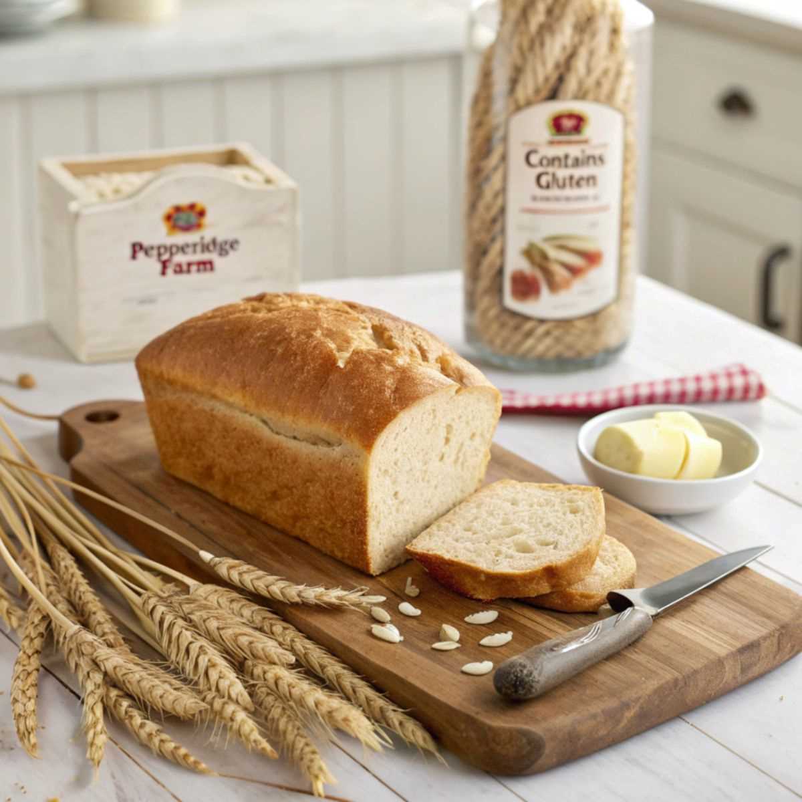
Give your best guess for how wide the knife at <609, 629> is. Measure in centimeters. Roughly is fine. Just the number.
3
Longest visible extent of the wooden crate box at <159, 240>? Measure in centimeters. Roughly is fine. Just the number.
20
Compare the depth of the red and white checkered cloth at <643, 394> and the knife at <609, 629>. Which is farther?
red and white checkered cloth
Depth estimate for the sliced bread slice at <514, 540>, please. Measure in centimeters. Roughly is fine. Just the number.
111
Camera distance of the wooden crate box at <159, 240>? Measure in centimeters. Roughly is fine. Just the number.
146
How long would the white ceramic bowl at <674, 489> be if I held it up to a ruler? Measure in centimeters. Roughly is fine. Just the number.
11
